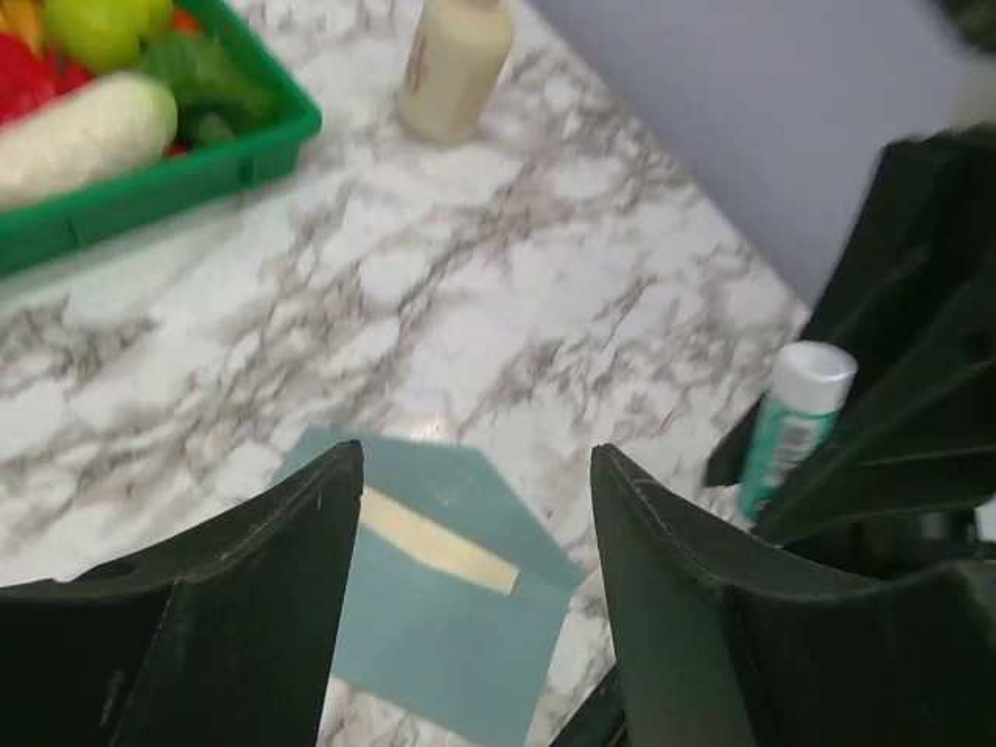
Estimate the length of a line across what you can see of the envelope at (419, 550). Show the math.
Actual size ≈ 16.7 cm
Edges: (371, 692), (456, 447)
Apparent size = √((456 - 371)² + (692 - 447)²) = 259 px
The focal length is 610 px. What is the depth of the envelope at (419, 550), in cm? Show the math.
Depth = focal length × actual size / apparent size = 610 × 16.7 / 259 = 39.3 cm
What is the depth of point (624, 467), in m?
0.122
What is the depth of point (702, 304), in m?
0.615
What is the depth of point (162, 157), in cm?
39.9
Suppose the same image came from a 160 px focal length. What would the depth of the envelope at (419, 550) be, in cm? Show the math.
Depth = focal length × actual size / apparent size = 160 × 16.7 / 259 = 10.3 cm
